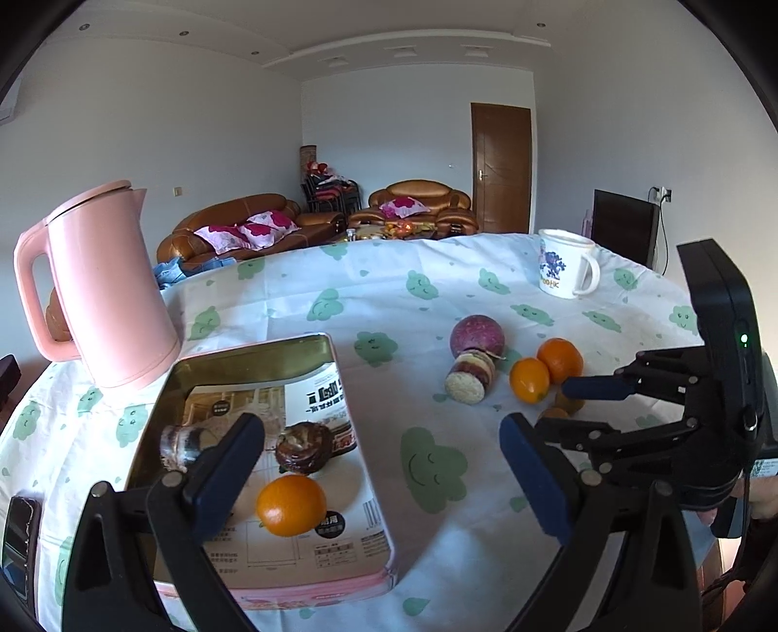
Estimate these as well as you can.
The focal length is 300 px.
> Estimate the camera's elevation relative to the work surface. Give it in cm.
17.3
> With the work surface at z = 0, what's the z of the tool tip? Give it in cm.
7.6
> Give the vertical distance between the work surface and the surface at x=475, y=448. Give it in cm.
0.0
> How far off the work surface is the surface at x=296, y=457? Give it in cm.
2.0
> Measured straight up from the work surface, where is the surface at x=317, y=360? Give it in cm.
1.9
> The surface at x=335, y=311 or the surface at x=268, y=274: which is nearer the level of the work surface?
surface at x=335, y=311
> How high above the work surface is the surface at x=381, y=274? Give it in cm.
1.9
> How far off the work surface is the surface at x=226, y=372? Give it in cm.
2.1
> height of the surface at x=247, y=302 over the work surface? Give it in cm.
1.8
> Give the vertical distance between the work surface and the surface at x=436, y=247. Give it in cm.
4.5
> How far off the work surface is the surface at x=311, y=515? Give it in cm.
3.0
